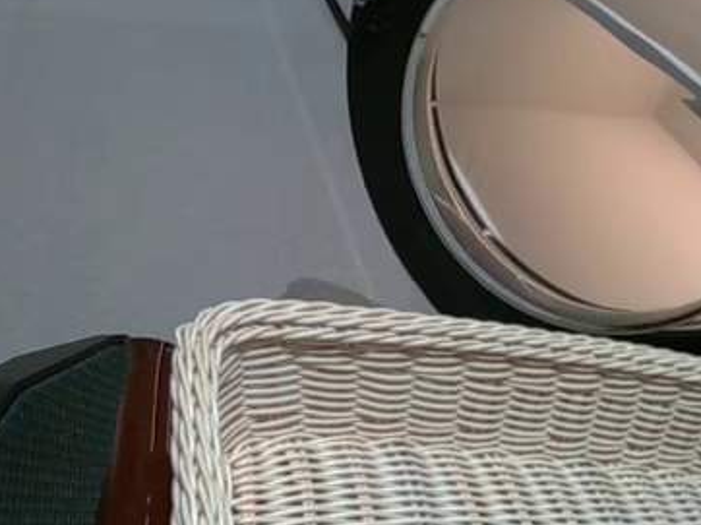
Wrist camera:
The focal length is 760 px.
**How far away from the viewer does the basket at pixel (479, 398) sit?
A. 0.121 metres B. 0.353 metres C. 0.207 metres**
B.

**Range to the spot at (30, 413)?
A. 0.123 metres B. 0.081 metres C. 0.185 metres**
B.

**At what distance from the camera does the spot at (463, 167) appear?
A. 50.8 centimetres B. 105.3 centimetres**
A.

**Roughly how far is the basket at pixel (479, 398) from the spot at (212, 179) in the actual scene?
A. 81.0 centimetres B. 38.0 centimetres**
A.

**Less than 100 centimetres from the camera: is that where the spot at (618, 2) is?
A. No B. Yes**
B.

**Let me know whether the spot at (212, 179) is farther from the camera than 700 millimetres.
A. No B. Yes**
B.

